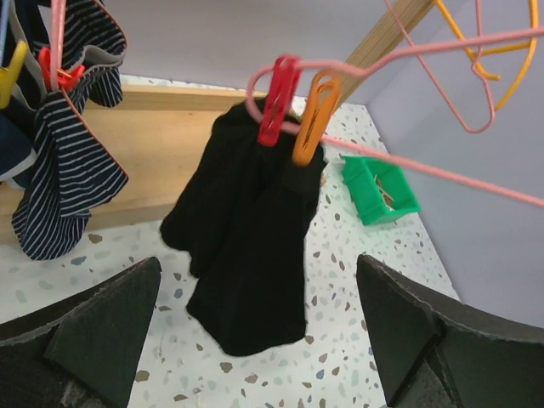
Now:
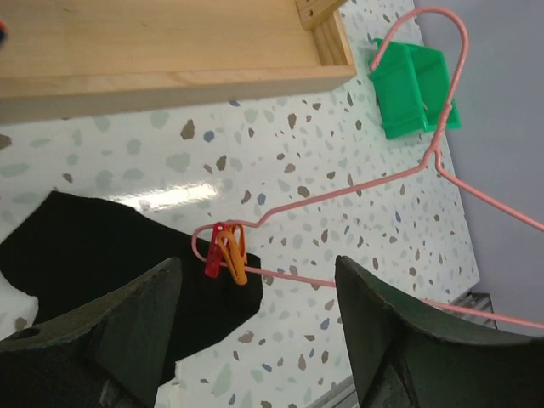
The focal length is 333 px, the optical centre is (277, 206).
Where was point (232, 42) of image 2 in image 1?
hidden
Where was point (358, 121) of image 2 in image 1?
[336, 214]
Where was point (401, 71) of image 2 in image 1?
[363, 176]
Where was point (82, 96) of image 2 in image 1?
[143, 209]
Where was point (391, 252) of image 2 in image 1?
hidden
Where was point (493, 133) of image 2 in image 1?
[455, 213]
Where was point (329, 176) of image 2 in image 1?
[315, 255]
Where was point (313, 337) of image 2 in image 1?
[310, 385]
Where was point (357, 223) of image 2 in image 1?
[343, 291]
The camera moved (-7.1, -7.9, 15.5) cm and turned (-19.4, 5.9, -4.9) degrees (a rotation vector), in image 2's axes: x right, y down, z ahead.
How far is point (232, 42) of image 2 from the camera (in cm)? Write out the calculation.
Same point in image 1: hidden, so can't triangulate
Depth by eye ≈ 42.5 cm
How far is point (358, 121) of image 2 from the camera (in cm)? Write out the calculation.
Same point in image 1: (336, 214)
Lens distortion: small
Without the rotation = (336, 214) rotated by (19.4, -5.9, 4.9) degrees = (307, 102)
Parallax in x = 307 - 358 = -51 px
Pixels from centre = 307 - 277 = 30 px
Depth = (focal length · move right - pixels from centre · move ahead) / parallax = (333 · (-7.1) - 30 · 15.5) / (-51) = (-2364.3 - 465) / (-51) = -2829.3 / (-51) = 55.5 cm
